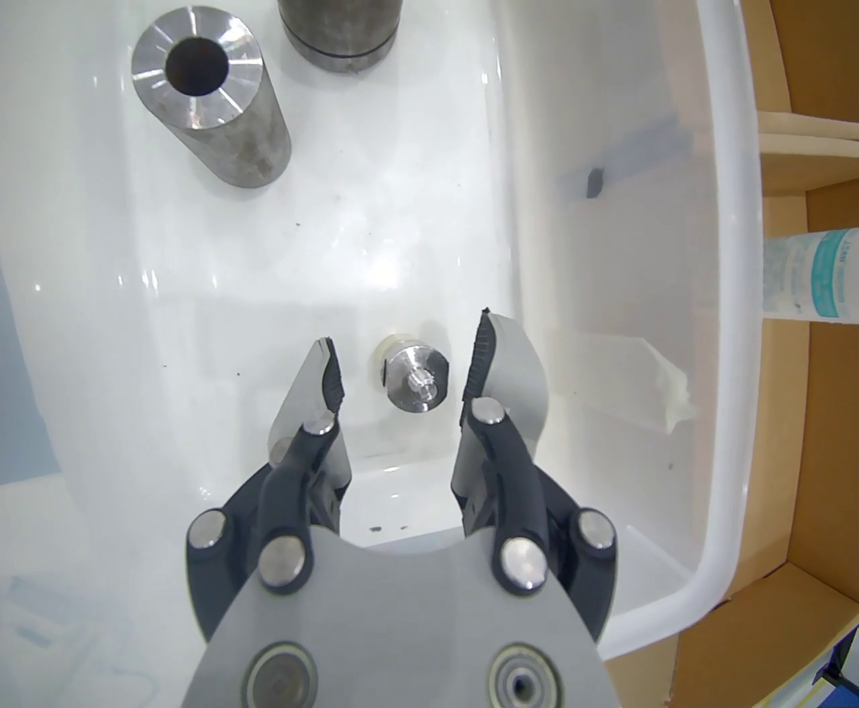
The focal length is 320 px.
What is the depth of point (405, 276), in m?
0.15
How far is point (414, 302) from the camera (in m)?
0.16
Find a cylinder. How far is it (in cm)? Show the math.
Pixel: (198, 67)
Endpoints: (178, 137), (260, 52)
Apparent span = √((260 − 178)² + (137 − 52)²) = 118 px
True span ≈ 3.6 cm
Distance from the camera = focal length × true span ÷ apparent span = 320 × 3.6 ÷ 118 = 9.8 cm
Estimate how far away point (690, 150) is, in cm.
7.7
